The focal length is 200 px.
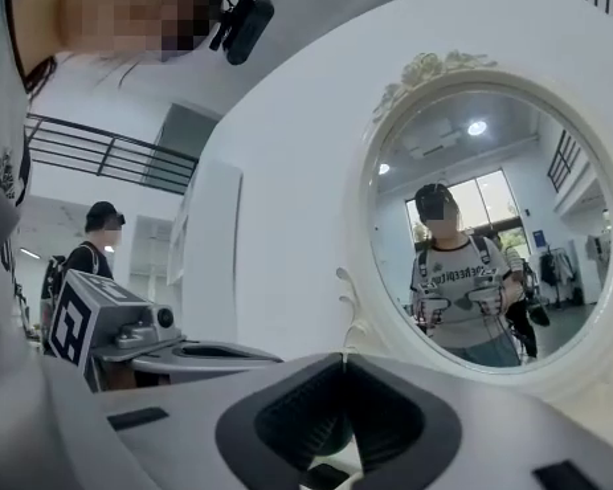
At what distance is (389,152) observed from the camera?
1.262ft

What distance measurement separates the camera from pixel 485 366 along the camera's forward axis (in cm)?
20.5

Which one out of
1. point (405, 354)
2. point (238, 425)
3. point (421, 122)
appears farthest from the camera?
point (421, 122)

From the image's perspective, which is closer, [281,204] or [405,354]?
[405,354]

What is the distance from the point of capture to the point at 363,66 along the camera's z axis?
1.779 feet

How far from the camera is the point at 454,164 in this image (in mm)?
313

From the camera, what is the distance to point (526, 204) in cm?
21.5

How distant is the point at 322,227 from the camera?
1.784ft

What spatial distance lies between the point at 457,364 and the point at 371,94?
2.274 feet

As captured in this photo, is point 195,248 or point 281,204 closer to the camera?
point 281,204

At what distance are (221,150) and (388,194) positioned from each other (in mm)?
1998

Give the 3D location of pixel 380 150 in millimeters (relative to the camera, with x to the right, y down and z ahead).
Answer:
(153, -208, 389)

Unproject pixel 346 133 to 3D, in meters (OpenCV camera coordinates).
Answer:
(0.106, -0.331, 0.540)

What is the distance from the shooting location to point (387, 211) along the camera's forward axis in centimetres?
39.0

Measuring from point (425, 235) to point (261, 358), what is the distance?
0.34m

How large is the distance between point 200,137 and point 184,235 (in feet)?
11.02

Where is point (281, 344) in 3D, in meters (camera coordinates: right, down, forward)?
(-0.091, 0.324, 0.621)

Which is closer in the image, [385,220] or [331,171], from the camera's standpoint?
[385,220]

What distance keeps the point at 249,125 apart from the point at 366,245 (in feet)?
4.61

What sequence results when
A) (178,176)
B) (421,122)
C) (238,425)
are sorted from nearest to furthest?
(238,425) → (421,122) → (178,176)

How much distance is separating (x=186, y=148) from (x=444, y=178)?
411.9cm

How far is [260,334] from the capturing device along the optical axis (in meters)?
0.74

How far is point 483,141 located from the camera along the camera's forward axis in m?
0.27
